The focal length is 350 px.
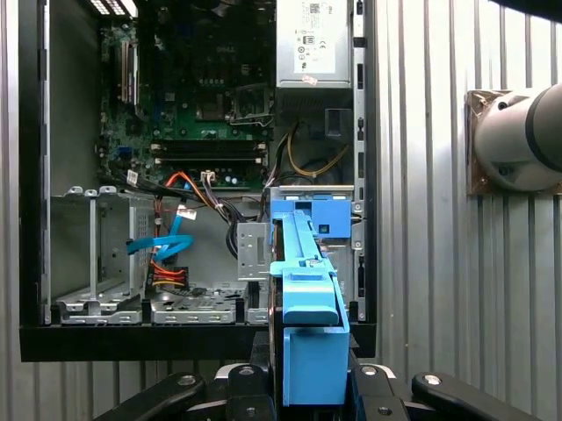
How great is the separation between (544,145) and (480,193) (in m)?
0.120

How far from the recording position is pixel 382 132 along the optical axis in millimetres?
532

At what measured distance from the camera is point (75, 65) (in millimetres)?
437

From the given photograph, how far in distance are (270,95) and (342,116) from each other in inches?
5.95

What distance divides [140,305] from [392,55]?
1.632ft

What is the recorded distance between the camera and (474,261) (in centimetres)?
53.3

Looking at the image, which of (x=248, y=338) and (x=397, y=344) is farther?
(x=397, y=344)

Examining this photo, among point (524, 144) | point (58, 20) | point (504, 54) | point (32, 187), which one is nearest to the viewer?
point (32, 187)

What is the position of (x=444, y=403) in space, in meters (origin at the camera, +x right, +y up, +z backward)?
(0.048, -0.055, -0.100)

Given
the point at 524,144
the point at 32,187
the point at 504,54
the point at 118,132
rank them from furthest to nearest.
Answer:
the point at 504,54, the point at 118,132, the point at 524,144, the point at 32,187

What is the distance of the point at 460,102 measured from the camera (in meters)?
0.533

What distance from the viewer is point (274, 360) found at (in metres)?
0.116

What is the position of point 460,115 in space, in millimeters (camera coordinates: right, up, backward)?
(280, 153, -533)

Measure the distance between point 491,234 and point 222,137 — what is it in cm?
43.5

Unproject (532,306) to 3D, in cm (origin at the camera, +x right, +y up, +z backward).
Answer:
(39.3, -14.3, -53.4)

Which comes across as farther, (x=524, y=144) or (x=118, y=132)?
(x=118, y=132)

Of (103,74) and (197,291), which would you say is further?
(103,74)

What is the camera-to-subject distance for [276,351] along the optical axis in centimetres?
11.2

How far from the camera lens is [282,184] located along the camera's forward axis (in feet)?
1.697

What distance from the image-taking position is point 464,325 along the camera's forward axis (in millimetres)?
533

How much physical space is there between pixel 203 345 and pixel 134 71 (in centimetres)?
33.9

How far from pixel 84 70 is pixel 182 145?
0.156m

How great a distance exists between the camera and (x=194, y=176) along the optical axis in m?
0.485
